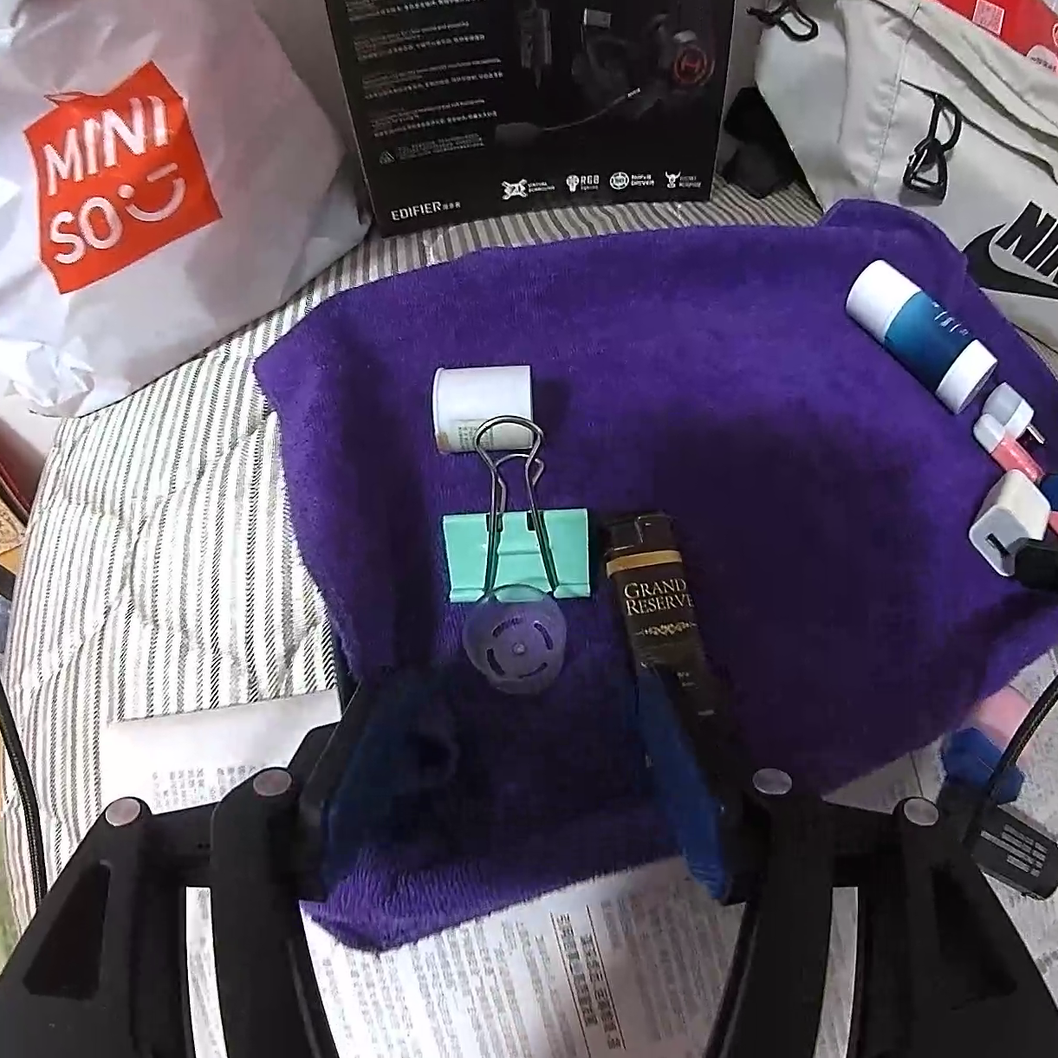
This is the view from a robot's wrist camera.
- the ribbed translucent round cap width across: 3 centimetres.
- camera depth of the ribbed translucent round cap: 15 centimetres.
